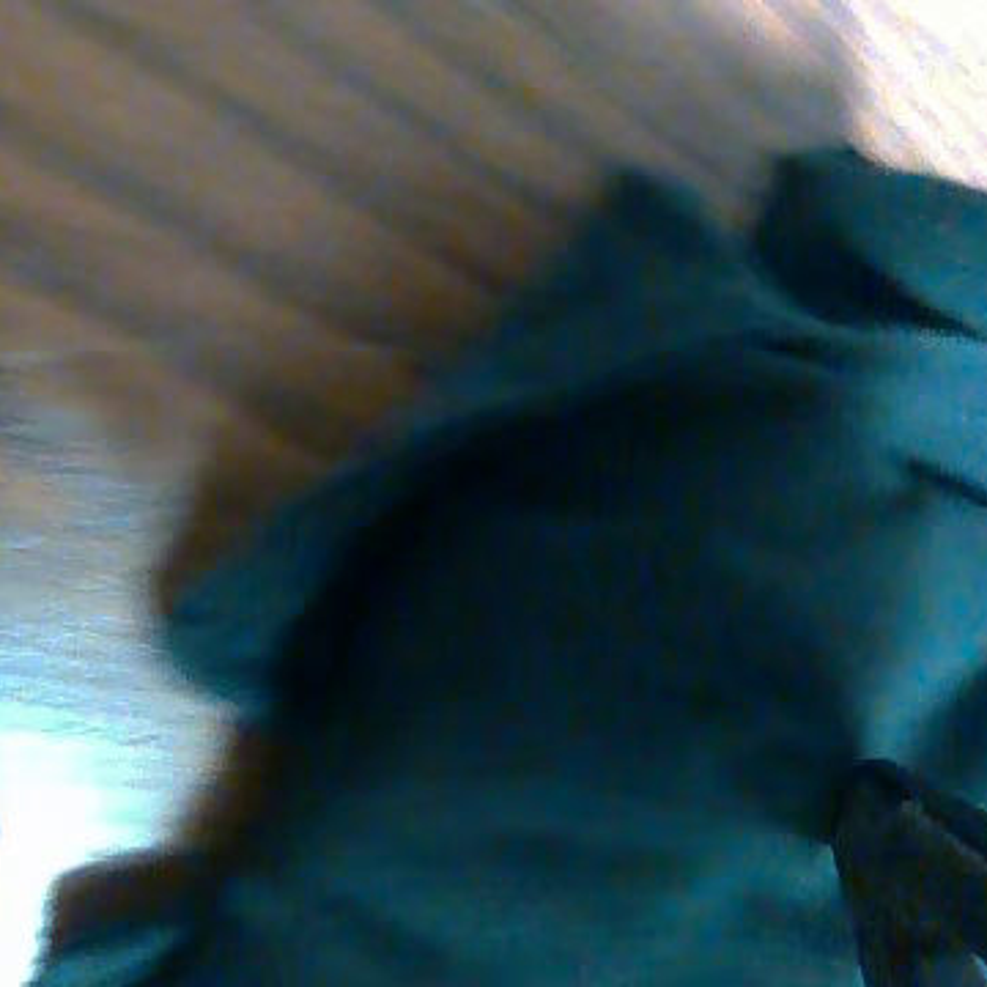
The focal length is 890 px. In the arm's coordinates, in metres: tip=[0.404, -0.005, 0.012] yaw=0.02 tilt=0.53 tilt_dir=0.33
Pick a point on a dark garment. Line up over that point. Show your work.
Dark garment: at (601, 546)
Where the gripper would land: (308, 713)
Offset right in the picture ≈ 0.037 m
Offset up in the picture ≈ 0.020 m
Picture right, in the arm's axes = (cos(yaw), sin(yaw)) = (cos(0.02), sin(0.02)) = (1.000, 0.020)
Picture up, in the arm's axes = (-sin(yaw), cos(yaw)) = (-0.020, 1.000)
Move = offset right × picture right + offset up × picture up = 0.037 × (1.000, 0.020) + 0.020 × (-0.020, 1.000) = (0.037, 0.021) m
Goal = tip + move = (0.404, -0.005) + (0.037, 0.021) = (0.441, 0.016) m
Distance to move = √(0.037² + 0.021²) = 0.043 m
Lined up before the move (within 0.02 m)? 0.043 ≥ 0.02, so no
